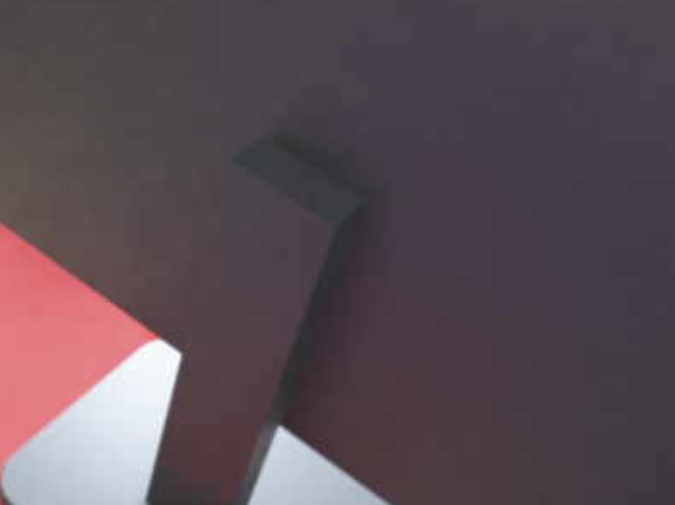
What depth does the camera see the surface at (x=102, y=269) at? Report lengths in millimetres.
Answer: 501 mm
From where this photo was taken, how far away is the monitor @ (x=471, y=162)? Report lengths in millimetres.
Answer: 343 mm
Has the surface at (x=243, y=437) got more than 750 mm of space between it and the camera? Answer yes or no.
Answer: No
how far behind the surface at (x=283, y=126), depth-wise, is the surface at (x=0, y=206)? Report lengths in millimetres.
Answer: 142 mm
